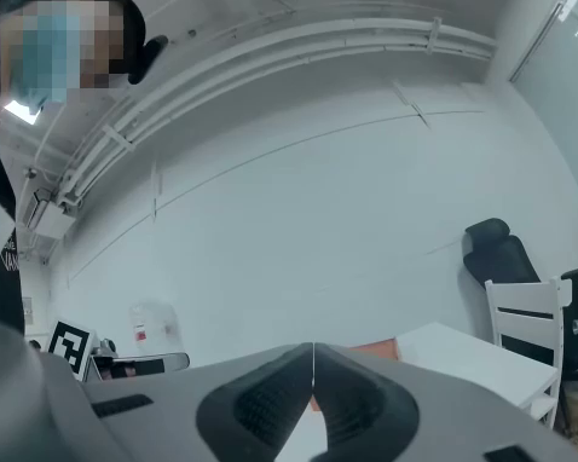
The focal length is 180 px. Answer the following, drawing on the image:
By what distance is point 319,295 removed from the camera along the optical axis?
1009mm

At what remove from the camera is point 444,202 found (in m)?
0.946

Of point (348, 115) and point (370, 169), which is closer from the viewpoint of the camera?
point (370, 169)

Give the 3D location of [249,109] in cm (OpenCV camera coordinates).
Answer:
(-40.3, -116.4, 162.9)

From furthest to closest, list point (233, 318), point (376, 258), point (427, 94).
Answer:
point (427, 94), point (233, 318), point (376, 258)

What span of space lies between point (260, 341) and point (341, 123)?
1.661 meters

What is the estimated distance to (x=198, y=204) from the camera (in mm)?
1432

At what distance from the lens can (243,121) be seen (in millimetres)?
1591

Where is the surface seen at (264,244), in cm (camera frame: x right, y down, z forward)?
(-16.1, 8.8, 118.7)

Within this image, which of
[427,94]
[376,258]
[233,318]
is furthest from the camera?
[427,94]

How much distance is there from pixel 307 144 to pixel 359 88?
823 millimetres

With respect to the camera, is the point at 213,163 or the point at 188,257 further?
the point at 213,163

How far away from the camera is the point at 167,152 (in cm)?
179.1

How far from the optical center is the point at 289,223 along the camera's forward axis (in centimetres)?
118.1

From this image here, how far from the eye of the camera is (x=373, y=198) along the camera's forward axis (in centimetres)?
108.0

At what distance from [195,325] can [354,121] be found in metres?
1.943

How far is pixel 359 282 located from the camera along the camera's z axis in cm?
96.8

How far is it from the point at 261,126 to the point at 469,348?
6.188 ft

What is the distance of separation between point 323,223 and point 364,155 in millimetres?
582

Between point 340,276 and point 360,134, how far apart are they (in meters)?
1.048

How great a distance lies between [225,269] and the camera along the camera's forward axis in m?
1.217

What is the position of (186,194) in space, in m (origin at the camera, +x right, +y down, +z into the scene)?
(-0.875, -0.323, 1.508)
